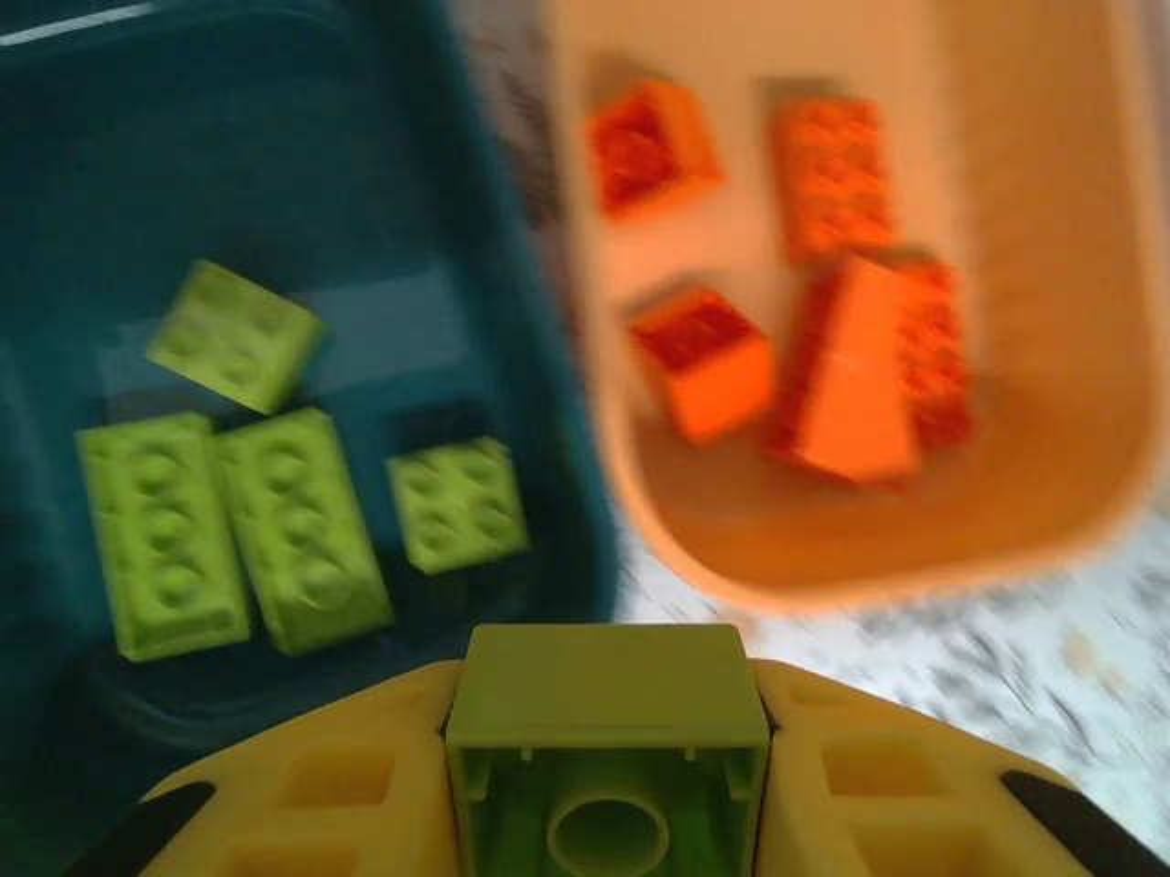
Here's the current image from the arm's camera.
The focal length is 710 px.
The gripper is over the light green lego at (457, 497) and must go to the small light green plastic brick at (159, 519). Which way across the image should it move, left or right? left
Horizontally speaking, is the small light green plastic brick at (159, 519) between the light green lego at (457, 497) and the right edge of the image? no
